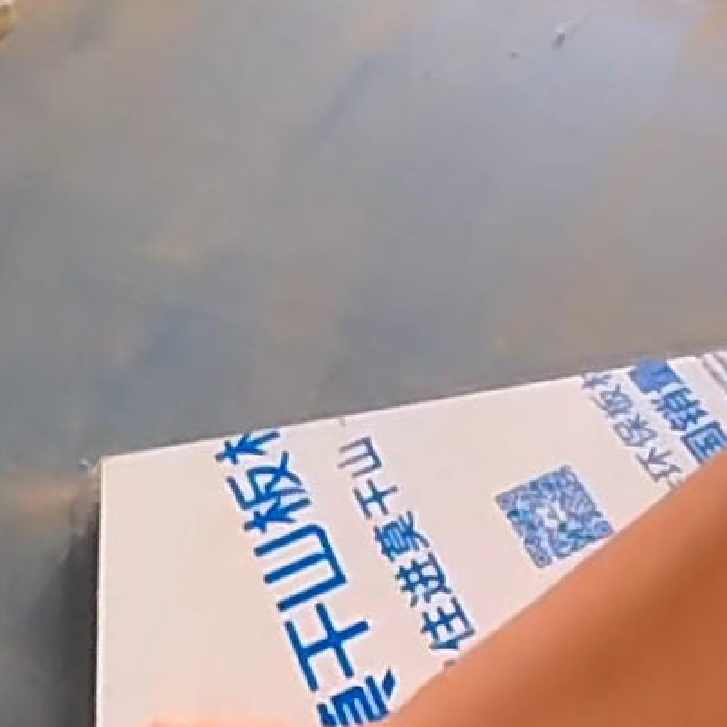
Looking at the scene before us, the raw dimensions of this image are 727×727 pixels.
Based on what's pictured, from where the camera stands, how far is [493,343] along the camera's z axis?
0.51 m

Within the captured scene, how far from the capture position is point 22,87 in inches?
25.99

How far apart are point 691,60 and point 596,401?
296 millimetres

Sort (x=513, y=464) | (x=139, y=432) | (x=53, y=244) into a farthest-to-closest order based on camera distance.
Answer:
(x=53, y=244), (x=139, y=432), (x=513, y=464)

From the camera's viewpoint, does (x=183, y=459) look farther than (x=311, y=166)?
No

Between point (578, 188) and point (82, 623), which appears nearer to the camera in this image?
point (82, 623)

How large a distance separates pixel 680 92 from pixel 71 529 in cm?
42.1

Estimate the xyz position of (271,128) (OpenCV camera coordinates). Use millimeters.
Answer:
(-54, -138, 621)

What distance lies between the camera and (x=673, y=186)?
0.56 metres

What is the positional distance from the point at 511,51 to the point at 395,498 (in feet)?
1.14

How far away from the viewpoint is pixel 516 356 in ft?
1.67

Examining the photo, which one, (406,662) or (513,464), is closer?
(406,662)

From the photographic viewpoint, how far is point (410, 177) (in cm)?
58.8

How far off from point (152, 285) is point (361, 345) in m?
0.12

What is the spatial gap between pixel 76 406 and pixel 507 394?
7.75 inches

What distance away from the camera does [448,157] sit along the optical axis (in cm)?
59.7

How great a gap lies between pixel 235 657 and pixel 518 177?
304 mm

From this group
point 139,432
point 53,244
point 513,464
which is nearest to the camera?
point 513,464

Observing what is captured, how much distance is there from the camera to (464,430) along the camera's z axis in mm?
458

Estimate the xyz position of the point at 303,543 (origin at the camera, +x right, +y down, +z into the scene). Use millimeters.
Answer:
(-23, 69, 429)

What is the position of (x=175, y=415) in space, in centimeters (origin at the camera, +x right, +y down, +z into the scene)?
(-8.5, 2.3, 49.2)

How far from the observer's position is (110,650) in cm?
40.4

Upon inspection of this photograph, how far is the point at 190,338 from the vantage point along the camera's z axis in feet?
1.70
